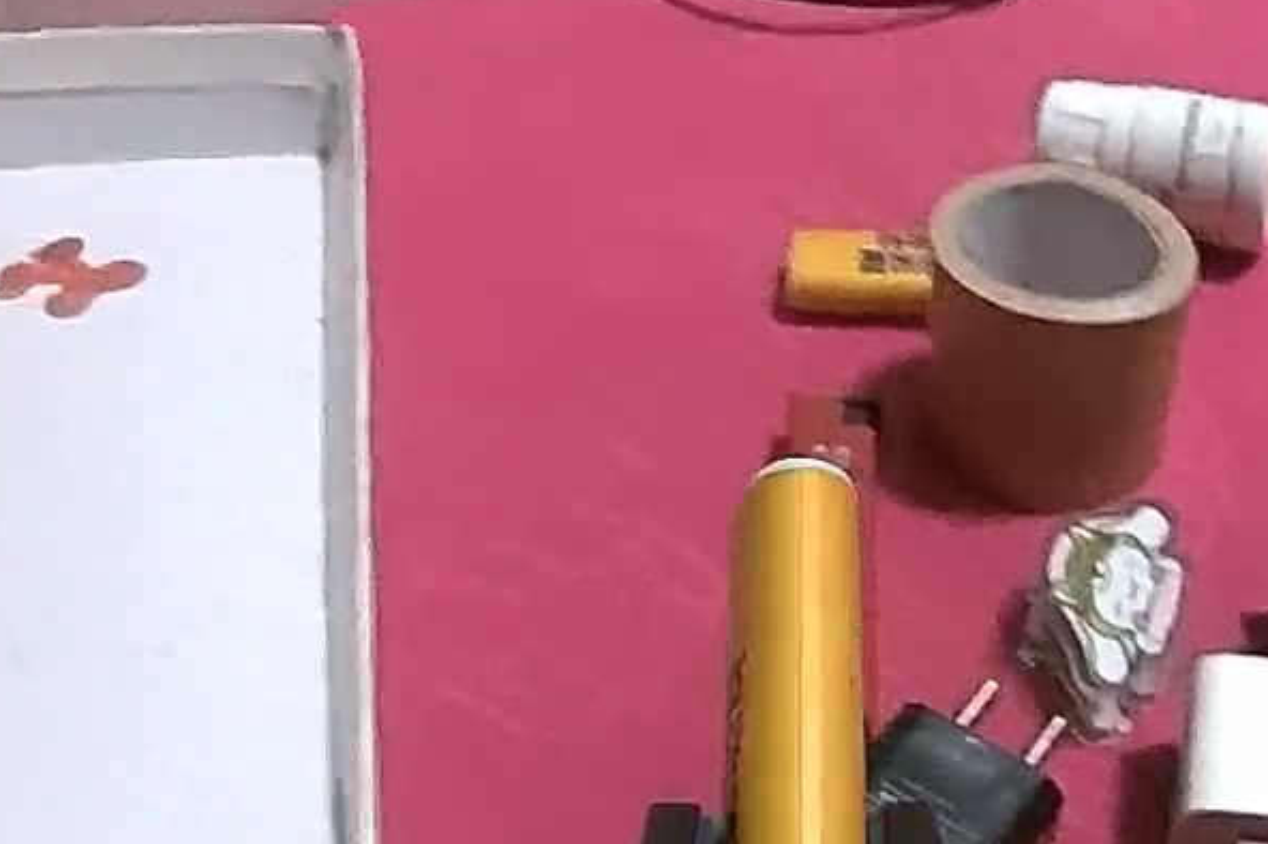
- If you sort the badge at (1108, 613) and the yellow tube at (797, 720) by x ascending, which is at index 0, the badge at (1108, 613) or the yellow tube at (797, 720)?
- the yellow tube
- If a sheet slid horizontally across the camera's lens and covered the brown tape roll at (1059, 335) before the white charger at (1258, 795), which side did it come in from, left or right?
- left
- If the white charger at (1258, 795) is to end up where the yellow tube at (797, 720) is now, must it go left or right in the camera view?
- left
